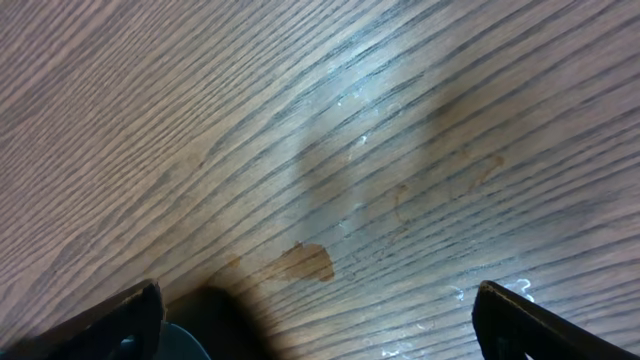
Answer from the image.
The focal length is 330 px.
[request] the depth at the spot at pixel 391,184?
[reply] 16.4 centimetres
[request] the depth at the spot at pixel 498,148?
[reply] 14.8 centimetres
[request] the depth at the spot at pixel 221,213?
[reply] 19.4 centimetres
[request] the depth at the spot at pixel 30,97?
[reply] 20.9 centimetres
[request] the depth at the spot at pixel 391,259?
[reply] 17.4 centimetres
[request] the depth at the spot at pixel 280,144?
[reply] 17.4 centimetres
